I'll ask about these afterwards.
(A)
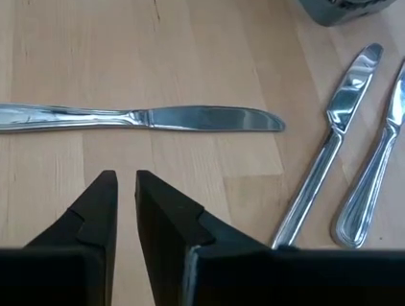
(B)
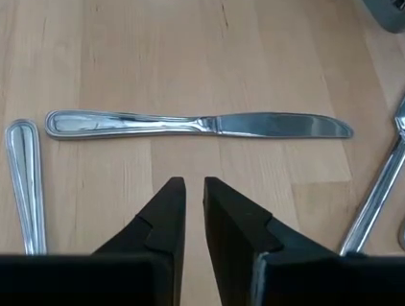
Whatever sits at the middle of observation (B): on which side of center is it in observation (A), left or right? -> Left
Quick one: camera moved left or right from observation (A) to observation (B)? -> Left
